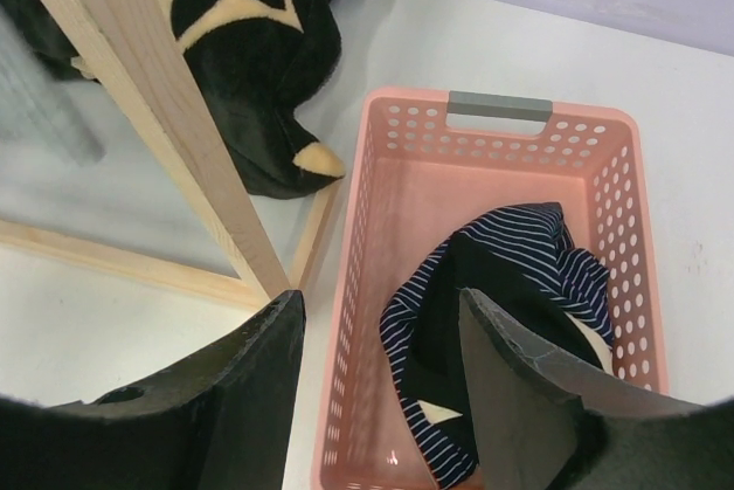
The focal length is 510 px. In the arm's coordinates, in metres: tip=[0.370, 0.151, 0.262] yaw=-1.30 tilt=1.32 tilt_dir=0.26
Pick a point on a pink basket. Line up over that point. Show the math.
Pink basket: pixel (437, 174)
Spot straight below the gripper: (374, 402)
Error right in the image ≈ 0.055 m
Error up in the image ≈ 0.194 m
Image right, in the arm's axes = (cos(yaw), sin(yaw)) = (cos(-1.30), sin(-1.30)) = (0.267, -0.964)
Image up, in the arm's axes = (-sin(yaw), cos(yaw)) = (0.964, 0.267)
Move = error right × image right + error up × image up = 0.055 × (0.267, -0.964) + 0.194 × (0.964, 0.267) = (0.202, -0.001) m
Target = tip + move = (0.370, 0.151) + (0.202, -0.001) = (0.572, 0.150) m
Distance to move = √(0.202² + (-0.001)²) = 0.202 m
Lined up before the move (within 0.02 m)? 0.202 ≥ 0.02, so no
